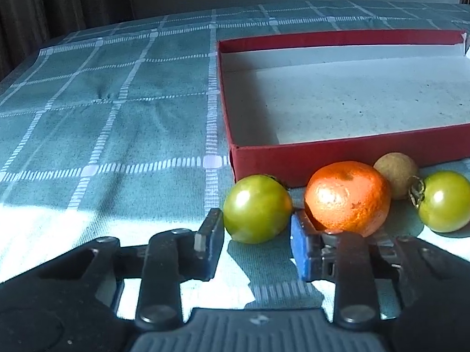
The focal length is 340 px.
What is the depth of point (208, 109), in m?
0.29
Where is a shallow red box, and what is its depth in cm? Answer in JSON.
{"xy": [306, 102], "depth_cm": 28.3}
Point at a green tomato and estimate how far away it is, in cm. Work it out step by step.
Pixel: (258, 207)
Edge pixels: (237, 182), (273, 236)
Span in the image = √((273 - 237)² + (236 - 182)²) = 65 px
Actual span ≈ 2.9 cm
Distance = focal length · actual span / span in the image = 340 · 2.9 / 65 = 15.2 cm
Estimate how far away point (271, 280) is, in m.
0.15
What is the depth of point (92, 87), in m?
0.34
